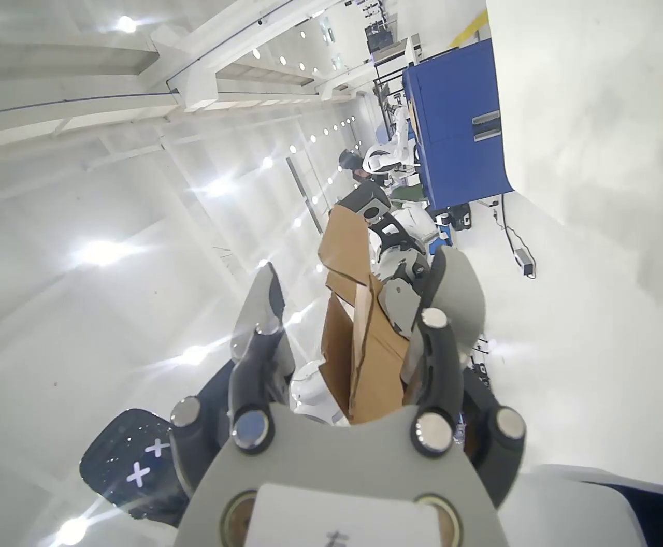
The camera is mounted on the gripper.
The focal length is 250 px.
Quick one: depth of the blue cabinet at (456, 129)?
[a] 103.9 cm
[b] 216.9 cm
[a] 103.9 cm
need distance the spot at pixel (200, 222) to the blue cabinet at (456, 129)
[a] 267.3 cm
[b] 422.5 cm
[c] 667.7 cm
[b] 422.5 cm
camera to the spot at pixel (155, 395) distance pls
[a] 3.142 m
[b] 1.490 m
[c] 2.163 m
[a] 3.142 m
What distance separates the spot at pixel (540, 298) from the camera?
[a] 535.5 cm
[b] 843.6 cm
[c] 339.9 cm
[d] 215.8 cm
[d] 215.8 cm
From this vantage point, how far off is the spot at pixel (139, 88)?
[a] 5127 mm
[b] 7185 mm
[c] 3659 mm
[c] 3659 mm
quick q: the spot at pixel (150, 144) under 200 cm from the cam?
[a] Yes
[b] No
[b] No
